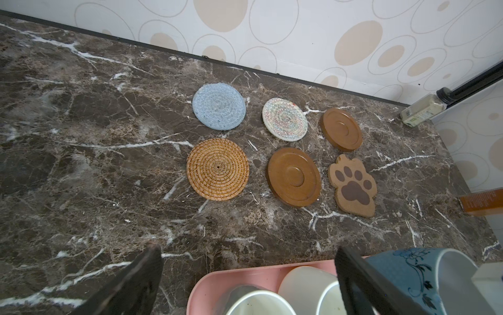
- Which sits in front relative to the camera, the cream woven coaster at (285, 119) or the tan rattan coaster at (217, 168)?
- The tan rattan coaster.
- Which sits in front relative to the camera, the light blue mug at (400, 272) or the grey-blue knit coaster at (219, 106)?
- The light blue mug.
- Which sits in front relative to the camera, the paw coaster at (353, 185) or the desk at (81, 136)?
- The desk.
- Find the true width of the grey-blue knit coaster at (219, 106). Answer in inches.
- ~4.1 in.
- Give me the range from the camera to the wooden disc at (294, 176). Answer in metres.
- ~0.335 m.
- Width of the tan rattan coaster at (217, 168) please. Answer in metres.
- ~0.106 m.
